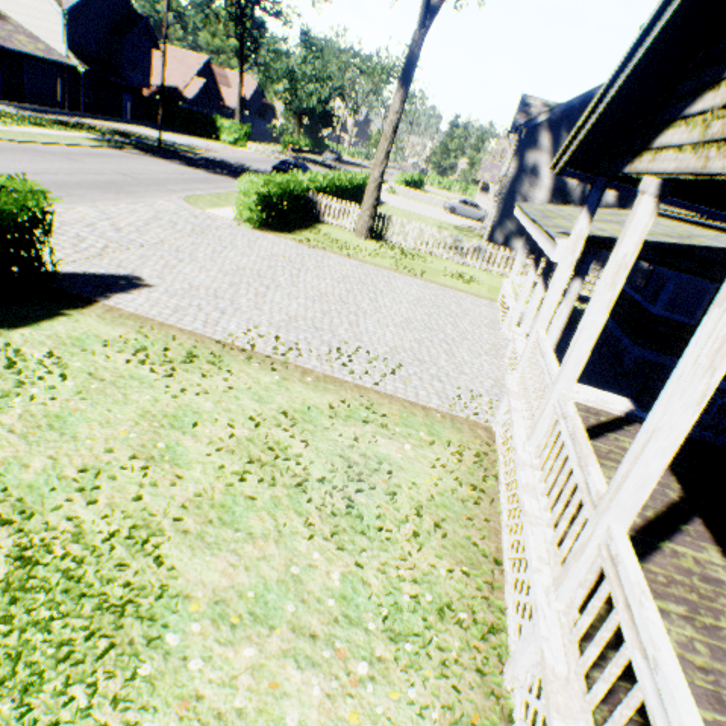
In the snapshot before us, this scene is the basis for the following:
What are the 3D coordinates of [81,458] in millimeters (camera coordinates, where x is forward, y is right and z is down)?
(5836, -3319, 1133)

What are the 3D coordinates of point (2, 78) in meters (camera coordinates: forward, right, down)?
(36.10, -25.45, -20.13)

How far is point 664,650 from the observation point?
2.54m

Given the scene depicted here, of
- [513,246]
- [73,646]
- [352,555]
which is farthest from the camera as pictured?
[513,246]

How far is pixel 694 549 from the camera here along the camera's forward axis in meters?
5.27

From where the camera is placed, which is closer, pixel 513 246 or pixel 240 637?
pixel 240 637

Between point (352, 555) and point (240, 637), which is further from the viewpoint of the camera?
point (352, 555)

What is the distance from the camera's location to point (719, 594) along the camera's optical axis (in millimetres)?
4673

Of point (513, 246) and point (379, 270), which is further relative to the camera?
point (513, 246)

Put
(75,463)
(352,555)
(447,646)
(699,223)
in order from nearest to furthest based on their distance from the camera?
(447,646) → (352,555) → (75,463) → (699,223)

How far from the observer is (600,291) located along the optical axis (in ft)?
17.4

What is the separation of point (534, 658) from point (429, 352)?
8097 millimetres

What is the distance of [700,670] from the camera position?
149 inches

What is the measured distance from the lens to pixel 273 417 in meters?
7.54

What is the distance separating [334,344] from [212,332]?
254 cm

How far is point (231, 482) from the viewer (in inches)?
234

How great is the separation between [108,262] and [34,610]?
31.7 ft

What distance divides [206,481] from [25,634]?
7.58ft

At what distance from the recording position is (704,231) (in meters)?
10.7

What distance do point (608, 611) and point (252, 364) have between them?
677cm

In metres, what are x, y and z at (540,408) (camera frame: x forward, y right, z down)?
(6.56, 2.45, 0.63)

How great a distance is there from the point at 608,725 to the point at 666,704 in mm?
620

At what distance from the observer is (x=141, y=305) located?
10.2m
